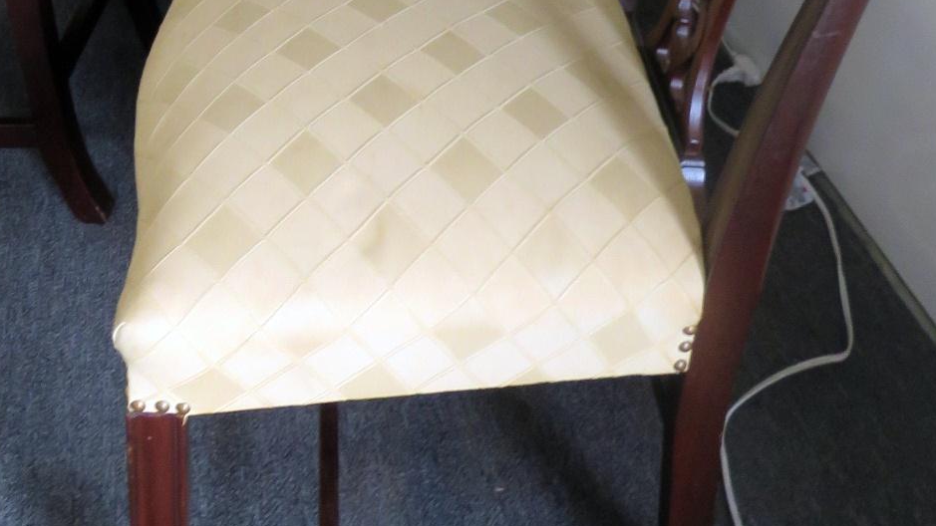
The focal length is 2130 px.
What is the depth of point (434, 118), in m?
1.85
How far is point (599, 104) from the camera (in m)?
1.90
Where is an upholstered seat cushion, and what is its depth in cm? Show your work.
Position in the image: (398, 174)
Endpoints: (140, 154), (690, 205)
Size in pixels = sqrt((690 - 140)^2 + (205 - 154)^2) = 552 px
Physical size ≈ 47.1 cm
Distance from the camera = focal length * physical size / size in pixels = 2130 * 47.1 / 552 = 181.7 cm
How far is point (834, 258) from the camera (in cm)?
254.9
